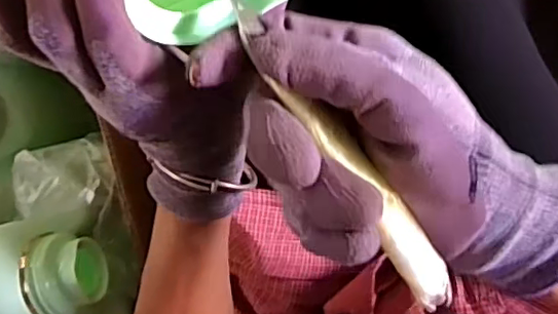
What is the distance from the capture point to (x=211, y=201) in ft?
1.047

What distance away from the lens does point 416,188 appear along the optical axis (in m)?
0.219

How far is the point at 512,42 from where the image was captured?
402 millimetres

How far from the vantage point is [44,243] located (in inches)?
22.89

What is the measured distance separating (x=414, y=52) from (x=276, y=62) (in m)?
0.057

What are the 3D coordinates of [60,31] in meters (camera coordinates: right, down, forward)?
(-0.078, -0.046, 0.221)

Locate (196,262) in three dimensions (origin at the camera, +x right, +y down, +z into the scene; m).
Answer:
(-0.044, 0.058, 0.340)

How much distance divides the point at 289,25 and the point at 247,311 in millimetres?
313

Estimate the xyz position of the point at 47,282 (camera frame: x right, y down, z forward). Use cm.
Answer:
(-20.4, 11.2, 56.2)

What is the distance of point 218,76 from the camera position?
228 millimetres

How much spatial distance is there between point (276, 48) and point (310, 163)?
0.044 metres

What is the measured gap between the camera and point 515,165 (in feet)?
0.742

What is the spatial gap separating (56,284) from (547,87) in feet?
1.470

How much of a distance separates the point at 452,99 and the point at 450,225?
0.156 feet

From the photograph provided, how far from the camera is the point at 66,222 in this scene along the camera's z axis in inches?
25.21

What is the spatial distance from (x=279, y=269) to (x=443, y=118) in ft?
0.891

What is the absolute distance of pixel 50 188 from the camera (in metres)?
0.638

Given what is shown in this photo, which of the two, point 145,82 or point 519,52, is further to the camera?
point 519,52

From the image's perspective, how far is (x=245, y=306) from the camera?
494 millimetres
